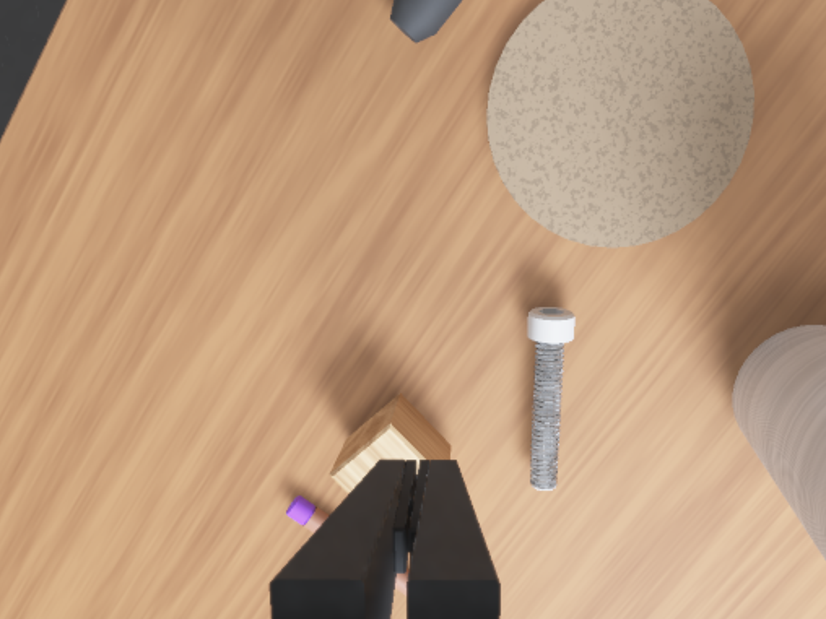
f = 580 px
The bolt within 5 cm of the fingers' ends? nope
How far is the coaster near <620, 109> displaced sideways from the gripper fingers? 7.0 cm to the right
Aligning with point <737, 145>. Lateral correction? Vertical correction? 11.5 cm to the right, then 7.9 cm up
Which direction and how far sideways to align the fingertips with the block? 1.8 cm to the left
